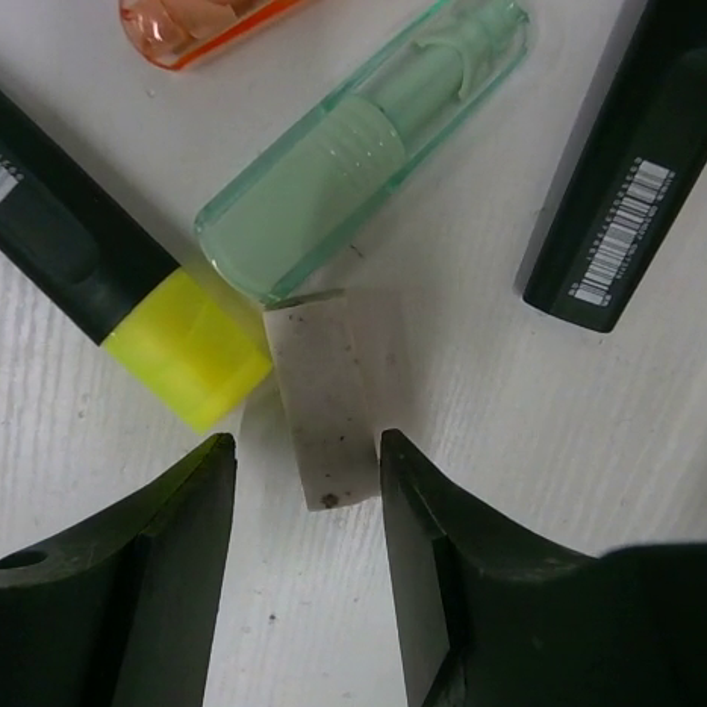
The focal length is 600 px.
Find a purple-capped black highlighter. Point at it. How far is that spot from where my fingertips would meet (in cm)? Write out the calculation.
Where the fingertips would meet: at (307, 445), depth: about 14.9 cm
Purple-capped black highlighter: at (697, 52), depth: about 12.0 cm
Ahead = object depth - fingertip depth = 12.0 - 14.9 = -2.9 cm
Right of the fingertips: about 8.0 cm
Down from the fingertips: about -8.3 cm
Straight-line distance = sqrt(ahead^2 + right^2 + down^2) = sqrt((-2.9)^2 + 8.0^2 + (-8.3)^2) = 11.9 cm
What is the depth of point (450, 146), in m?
0.14
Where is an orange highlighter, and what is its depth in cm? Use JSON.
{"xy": [171, 31], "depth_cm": 12.1}
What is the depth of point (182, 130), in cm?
13.5
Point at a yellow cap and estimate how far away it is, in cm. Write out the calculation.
Location: (176, 341)
Edge pixels: (139, 304), (238, 403)
Apparent size = sqrt((238 - 139)^2 + (403 - 304)^2) = 140 px
Actual size: about 3.2 cm
Distance from the camera = focal length * actual size / apparent size = 600 * 3.2 / 140 = 13.7 cm
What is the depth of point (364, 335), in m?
0.15
